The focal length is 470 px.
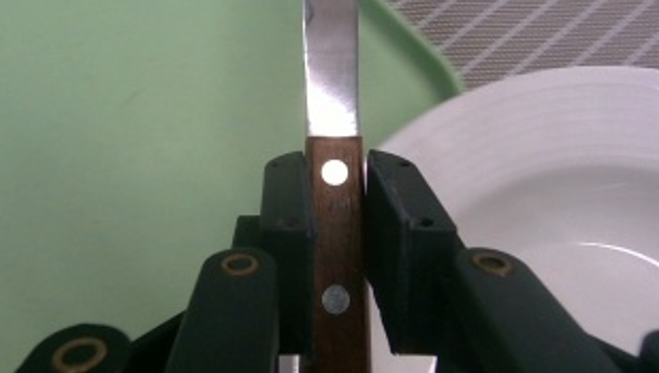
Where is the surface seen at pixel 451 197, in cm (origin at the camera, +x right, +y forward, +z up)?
(3.7, 14.4, -0.3)

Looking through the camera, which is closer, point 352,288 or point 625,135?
point 352,288

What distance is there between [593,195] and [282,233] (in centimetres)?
12.4

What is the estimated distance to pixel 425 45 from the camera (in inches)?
6.85

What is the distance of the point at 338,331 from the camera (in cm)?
8.9

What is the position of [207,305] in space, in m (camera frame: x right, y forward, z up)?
(-0.016, 0.061, -0.016)

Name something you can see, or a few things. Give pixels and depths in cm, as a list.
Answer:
- wooden handle (335,261): 9.1 cm
- steel blade (331,47): 9.9 cm

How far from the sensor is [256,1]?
0.19 metres

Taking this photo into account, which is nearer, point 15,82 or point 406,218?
point 406,218

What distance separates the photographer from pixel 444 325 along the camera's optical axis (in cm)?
7.7

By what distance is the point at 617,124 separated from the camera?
150mm

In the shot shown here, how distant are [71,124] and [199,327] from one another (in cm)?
14.9

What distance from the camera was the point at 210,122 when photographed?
6.93 inches

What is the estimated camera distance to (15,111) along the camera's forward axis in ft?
0.57

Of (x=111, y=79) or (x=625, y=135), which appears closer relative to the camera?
(x=625, y=135)

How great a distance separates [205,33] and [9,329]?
13.2 cm

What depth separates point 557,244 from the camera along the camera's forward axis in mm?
162

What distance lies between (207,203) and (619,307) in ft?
0.47
